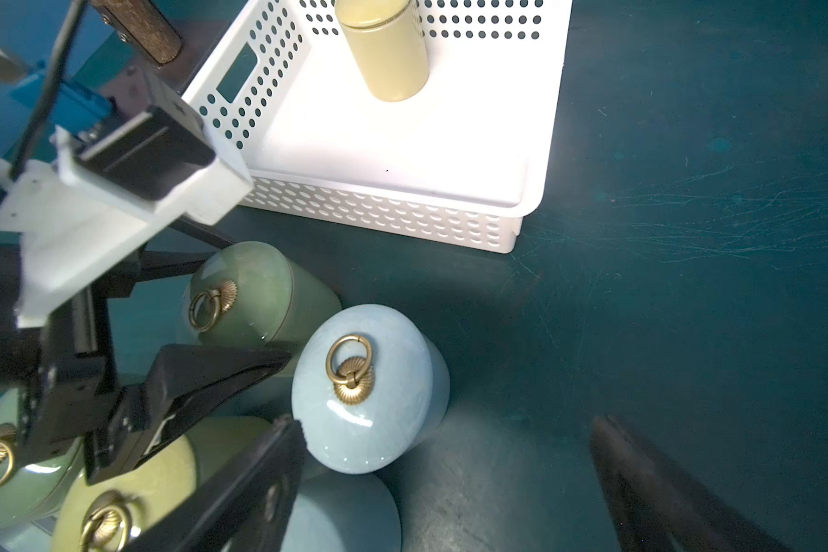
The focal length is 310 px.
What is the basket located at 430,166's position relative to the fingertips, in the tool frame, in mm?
Left 14 mm, up 27 mm, forward 275 mm.
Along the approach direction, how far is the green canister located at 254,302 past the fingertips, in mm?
~106 mm.
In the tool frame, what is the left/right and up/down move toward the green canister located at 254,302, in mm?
Left 122 mm, down 22 mm.
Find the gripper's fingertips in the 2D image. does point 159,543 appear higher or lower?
Lower.
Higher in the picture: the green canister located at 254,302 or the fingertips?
The green canister located at 254,302.
